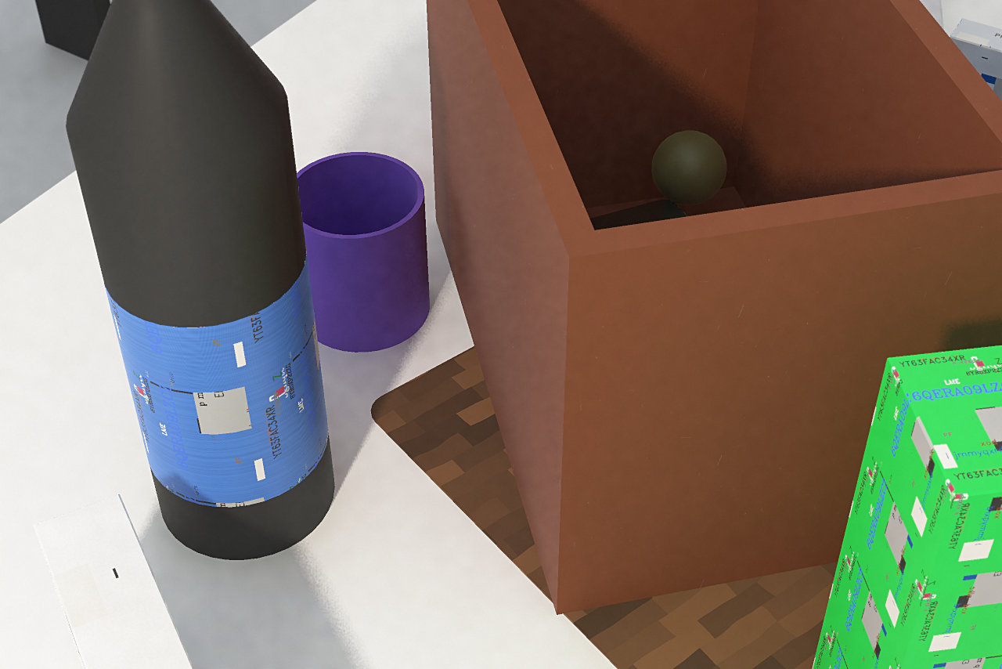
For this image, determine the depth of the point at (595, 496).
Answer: about 64.9 cm
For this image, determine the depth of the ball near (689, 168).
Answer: about 83.9 cm
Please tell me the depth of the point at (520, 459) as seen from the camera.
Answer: about 73.5 cm
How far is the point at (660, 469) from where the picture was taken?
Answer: about 64.6 cm
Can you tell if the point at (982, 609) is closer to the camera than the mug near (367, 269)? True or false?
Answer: true
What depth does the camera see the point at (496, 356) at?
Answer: about 76.0 cm
